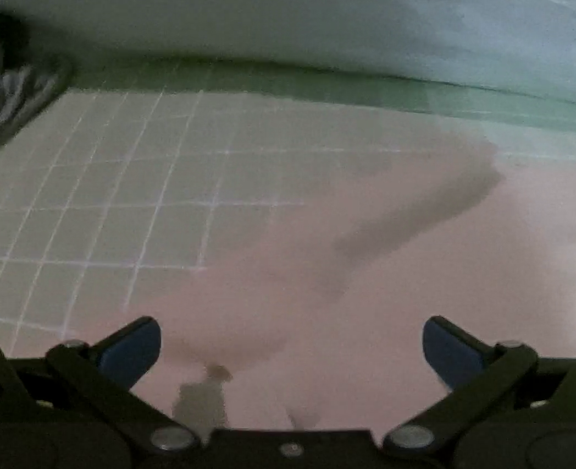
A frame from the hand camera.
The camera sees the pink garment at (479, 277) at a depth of 19 cm.
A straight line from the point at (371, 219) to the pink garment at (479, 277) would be 7 cm long.
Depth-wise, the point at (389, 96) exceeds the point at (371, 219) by 6 cm.
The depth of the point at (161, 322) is 19 cm.
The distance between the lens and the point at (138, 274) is 21 cm.
